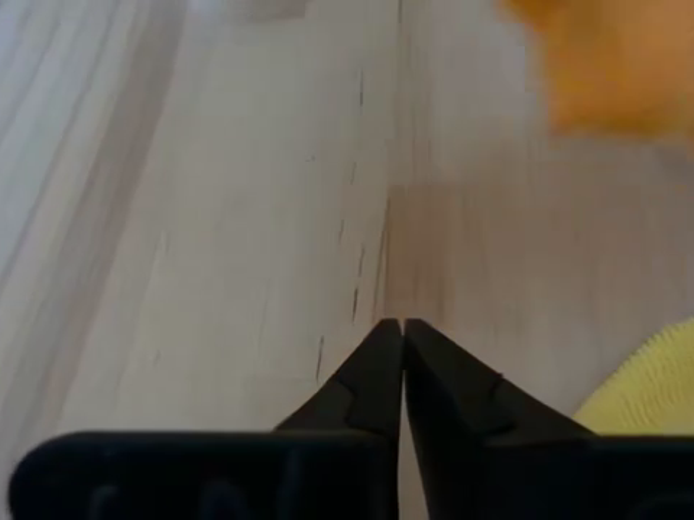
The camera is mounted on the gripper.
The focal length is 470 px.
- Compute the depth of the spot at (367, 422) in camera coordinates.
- I'd say 6.1 cm.
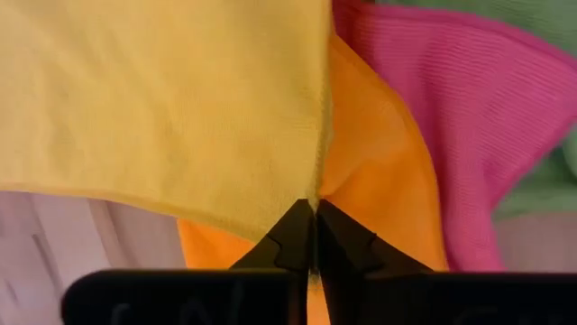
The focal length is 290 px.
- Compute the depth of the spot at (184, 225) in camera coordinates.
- I'd say 18.9 cm.
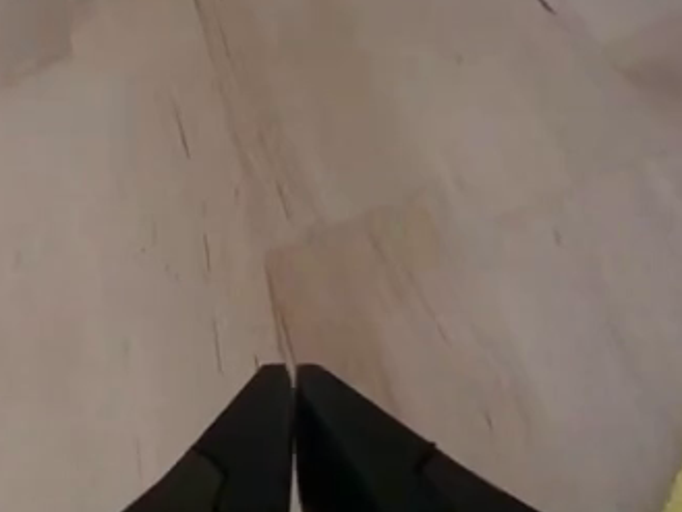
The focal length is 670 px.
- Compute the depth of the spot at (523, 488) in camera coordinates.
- I'd say 13.2 cm.
